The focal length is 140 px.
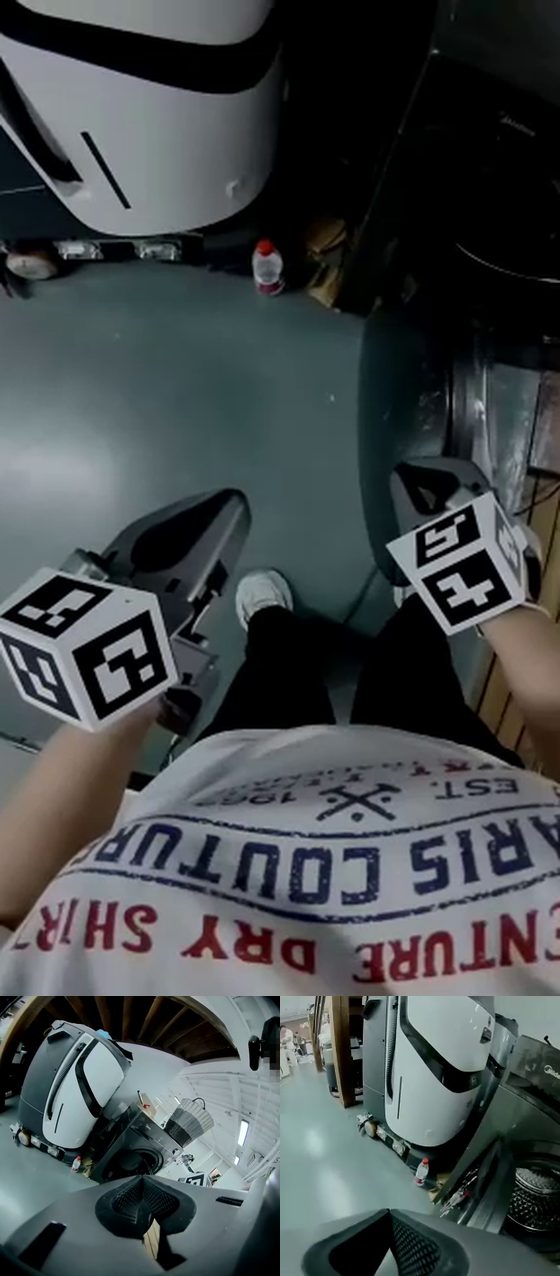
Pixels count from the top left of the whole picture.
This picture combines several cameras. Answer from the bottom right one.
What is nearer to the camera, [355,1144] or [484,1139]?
[484,1139]

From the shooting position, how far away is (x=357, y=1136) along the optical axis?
1101 millimetres

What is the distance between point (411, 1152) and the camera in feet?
2.683

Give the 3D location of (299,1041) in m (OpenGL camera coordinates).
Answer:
(-3.321, 2.858, -2.527)

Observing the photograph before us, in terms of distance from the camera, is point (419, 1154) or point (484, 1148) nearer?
point (484, 1148)

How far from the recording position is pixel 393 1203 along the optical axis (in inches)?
29.44

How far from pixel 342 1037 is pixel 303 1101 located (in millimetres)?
1078

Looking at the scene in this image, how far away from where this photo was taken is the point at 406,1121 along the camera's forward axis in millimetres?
735

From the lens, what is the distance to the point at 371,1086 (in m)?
0.804

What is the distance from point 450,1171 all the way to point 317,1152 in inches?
41.43

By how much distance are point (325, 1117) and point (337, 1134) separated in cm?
36.1

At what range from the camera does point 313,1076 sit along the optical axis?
2070mm

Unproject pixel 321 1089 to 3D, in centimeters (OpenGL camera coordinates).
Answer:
(-147.3, 72.9, -167.1)

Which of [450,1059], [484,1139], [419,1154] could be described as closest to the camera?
[484,1139]

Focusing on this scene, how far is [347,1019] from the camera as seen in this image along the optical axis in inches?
35.25

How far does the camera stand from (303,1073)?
224.1cm

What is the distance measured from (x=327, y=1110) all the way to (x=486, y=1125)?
156.8 centimetres

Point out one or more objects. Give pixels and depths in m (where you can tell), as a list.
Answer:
- drum (548, 1196)
- small bottle (422, 1171): 0.775 m
- large white appliance (433, 1069): 0.542 m
